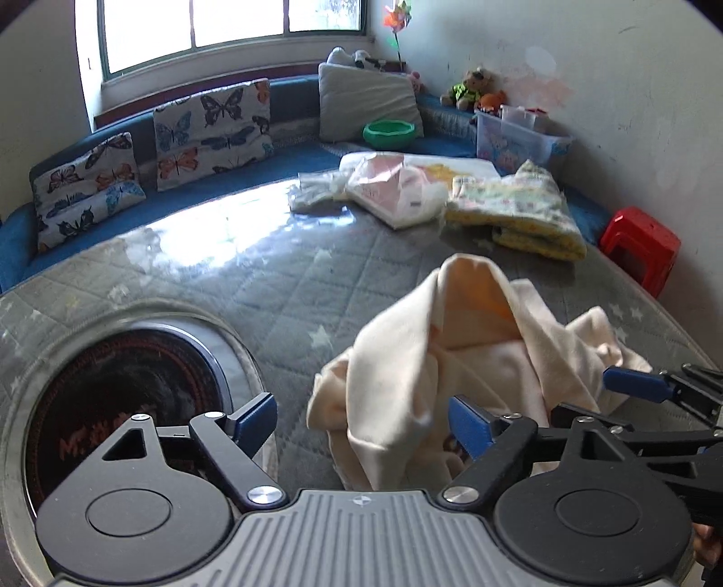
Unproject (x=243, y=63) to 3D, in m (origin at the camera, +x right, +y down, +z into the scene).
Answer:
(-0.845, -1.795, 1.759)

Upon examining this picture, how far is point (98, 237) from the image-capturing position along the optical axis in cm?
104.6

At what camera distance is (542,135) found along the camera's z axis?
112.4cm

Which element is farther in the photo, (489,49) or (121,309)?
(489,49)

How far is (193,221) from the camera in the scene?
423mm

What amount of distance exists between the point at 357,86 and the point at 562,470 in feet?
6.574

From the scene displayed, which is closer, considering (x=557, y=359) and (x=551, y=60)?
(x=557, y=359)

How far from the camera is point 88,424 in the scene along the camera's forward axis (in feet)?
0.682

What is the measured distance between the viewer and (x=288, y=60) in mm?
1895

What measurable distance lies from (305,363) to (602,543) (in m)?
0.241

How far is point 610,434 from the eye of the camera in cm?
7.2

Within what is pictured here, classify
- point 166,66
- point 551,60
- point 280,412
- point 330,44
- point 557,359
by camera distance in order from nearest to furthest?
1. point 557,359
2. point 280,412
3. point 551,60
4. point 166,66
5. point 330,44

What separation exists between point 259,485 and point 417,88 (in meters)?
2.337

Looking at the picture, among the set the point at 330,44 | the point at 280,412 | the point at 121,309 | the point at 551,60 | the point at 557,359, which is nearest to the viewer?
the point at 557,359

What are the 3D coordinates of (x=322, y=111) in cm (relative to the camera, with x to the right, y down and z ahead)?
(-22.0, -112.2, 157.7)

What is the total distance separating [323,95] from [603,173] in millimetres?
1485

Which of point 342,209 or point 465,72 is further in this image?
point 465,72

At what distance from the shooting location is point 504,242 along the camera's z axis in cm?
37.6

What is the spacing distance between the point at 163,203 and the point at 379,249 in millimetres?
1293

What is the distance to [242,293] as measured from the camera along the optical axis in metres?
0.318

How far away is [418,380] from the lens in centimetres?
17.3

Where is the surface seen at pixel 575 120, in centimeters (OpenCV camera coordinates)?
(99.5, -92.1, 113.4)

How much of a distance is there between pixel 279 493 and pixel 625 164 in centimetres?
165.6
